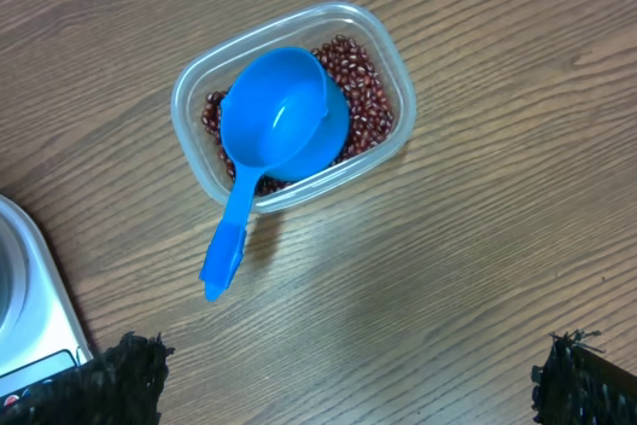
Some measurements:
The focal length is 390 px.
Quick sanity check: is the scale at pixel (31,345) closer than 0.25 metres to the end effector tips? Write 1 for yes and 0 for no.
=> 0
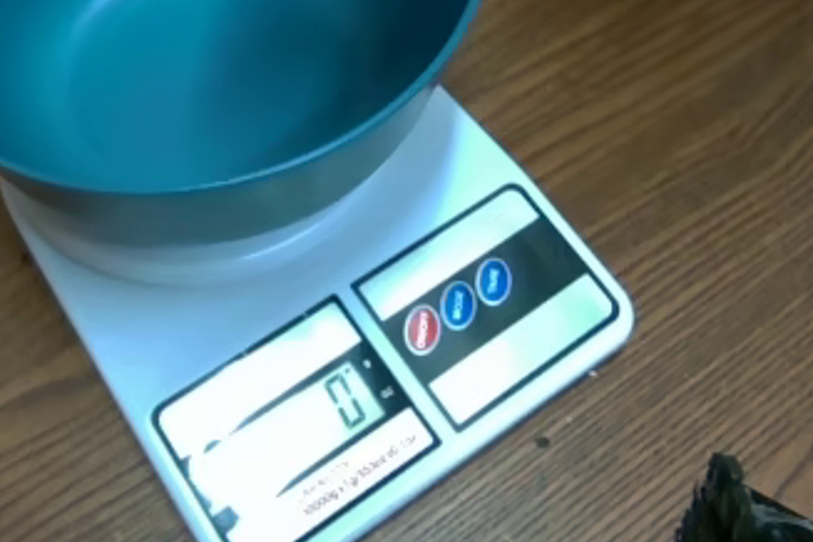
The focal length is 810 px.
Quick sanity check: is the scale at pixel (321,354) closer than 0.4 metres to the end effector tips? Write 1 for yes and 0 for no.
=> 1
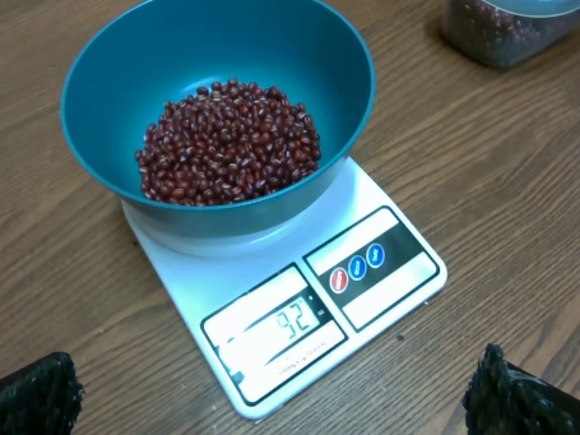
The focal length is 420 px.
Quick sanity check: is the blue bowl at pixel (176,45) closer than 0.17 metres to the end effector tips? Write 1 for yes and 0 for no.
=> 0
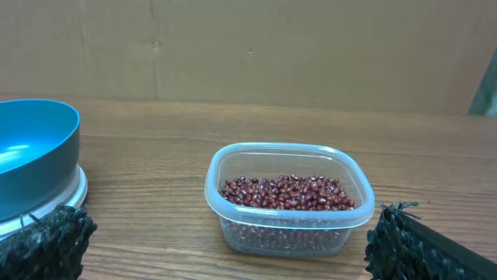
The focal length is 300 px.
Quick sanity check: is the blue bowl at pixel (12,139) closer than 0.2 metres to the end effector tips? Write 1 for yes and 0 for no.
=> 0
